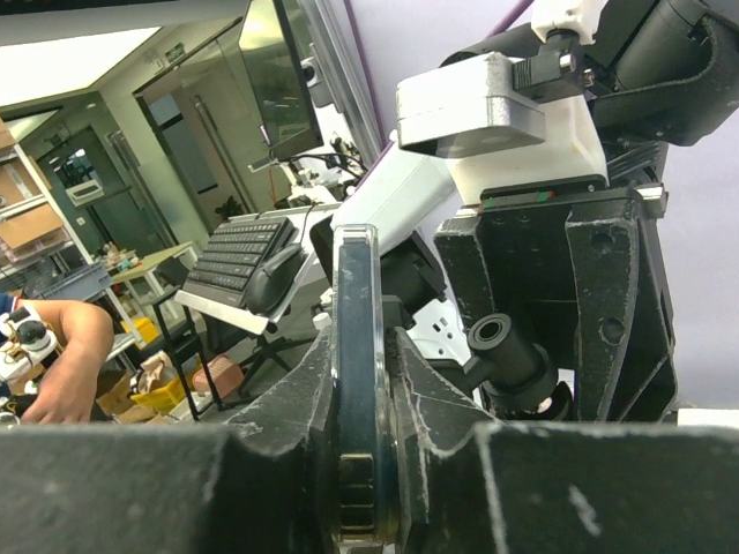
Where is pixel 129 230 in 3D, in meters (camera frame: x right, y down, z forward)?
(-2.549, -0.497, 5.307)

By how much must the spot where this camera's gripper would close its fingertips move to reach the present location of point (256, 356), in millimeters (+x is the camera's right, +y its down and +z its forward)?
(-711, 484, 3015)

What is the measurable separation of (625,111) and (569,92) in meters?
0.08

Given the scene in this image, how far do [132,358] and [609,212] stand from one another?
142.45 inches

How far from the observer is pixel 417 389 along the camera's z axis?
0.309ft

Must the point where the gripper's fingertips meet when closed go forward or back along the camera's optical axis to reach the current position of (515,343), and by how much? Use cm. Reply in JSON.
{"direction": "forward", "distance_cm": 4.4}

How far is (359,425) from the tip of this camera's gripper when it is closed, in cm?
5.0

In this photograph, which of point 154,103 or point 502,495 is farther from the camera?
point 154,103

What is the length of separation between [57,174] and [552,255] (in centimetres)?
587.5

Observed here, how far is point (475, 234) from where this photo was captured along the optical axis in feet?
0.64

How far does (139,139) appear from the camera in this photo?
5.19 meters

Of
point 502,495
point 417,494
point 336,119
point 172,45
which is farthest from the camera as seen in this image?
point 172,45

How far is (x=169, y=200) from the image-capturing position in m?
5.36

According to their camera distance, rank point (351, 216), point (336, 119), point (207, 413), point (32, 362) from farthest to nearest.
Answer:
point (207, 413) > point (32, 362) > point (336, 119) > point (351, 216)

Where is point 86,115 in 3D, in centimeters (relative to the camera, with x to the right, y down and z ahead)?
(-288.3, -163.9, 506.2)

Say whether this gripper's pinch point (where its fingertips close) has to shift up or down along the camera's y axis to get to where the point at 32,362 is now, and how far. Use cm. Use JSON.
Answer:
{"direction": "down", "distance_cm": 13.0}

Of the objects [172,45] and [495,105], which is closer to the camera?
[495,105]

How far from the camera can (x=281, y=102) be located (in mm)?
691

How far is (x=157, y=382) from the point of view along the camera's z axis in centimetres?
307.4

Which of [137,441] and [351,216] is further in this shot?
[351,216]

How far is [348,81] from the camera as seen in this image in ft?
2.27

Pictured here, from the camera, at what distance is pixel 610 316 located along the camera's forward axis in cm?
17.5

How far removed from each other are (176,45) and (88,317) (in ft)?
15.98

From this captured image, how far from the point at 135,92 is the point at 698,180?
5.58m

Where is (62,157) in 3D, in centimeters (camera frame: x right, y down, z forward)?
(-309.8, -120.8, 502.7)

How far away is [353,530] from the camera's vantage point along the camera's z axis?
0.09 metres
